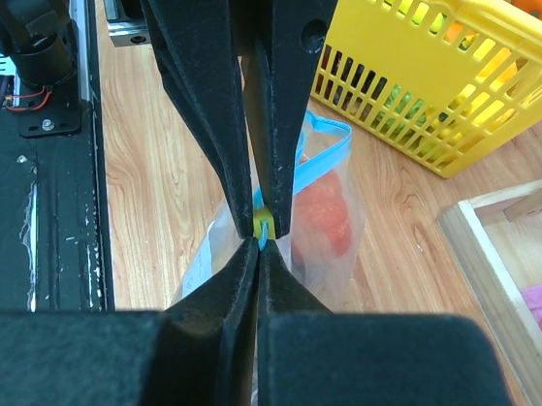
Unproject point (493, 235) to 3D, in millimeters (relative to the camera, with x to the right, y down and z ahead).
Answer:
(279, 41, 467)

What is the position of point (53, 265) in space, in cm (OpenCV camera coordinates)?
(-22.9, 6.7, 39.9)

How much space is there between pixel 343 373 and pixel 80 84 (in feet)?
1.84

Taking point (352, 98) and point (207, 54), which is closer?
point (207, 54)

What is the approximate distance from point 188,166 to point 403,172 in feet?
0.92

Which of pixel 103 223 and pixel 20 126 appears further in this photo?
pixel 20 126

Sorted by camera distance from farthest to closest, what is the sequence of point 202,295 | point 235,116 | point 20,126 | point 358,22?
point 20,126 > point 358,22 > point 235,116 > point 202,295

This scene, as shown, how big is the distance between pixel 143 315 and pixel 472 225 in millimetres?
450

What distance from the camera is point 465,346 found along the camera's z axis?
0.03 metres

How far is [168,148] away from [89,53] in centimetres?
19.5

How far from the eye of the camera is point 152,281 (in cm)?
40.4

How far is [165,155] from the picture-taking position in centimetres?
47.1

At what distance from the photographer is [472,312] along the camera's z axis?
1.398 feet

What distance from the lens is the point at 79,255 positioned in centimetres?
40.7

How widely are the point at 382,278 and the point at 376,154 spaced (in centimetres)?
17.0

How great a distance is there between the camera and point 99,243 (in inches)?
16.37

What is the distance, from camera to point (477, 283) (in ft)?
1.39

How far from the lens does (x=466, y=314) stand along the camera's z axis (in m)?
0.42

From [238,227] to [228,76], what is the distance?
0.06 m

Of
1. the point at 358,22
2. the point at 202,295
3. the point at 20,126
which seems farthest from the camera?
the point at 20,126

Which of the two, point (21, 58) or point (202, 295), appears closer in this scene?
point (202, 295)

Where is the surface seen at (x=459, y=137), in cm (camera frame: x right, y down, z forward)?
(21.3, -7.5, 42.1)

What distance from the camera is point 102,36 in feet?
1.79
